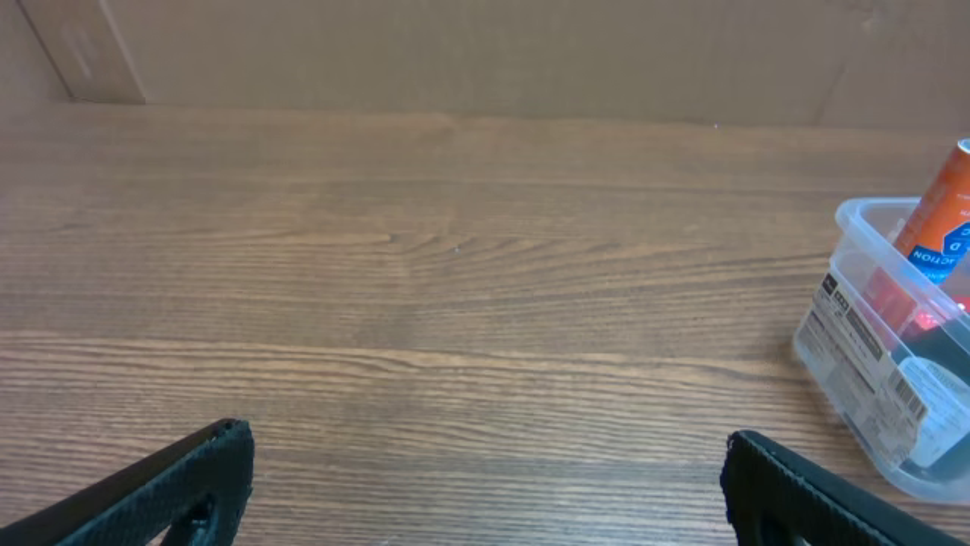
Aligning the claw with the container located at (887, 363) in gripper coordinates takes 7.6in to the right and 2.7in down.
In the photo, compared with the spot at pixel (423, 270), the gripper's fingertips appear lower.
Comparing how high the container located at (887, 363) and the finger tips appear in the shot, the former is higher.
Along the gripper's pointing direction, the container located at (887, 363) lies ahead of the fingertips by 4.7in.
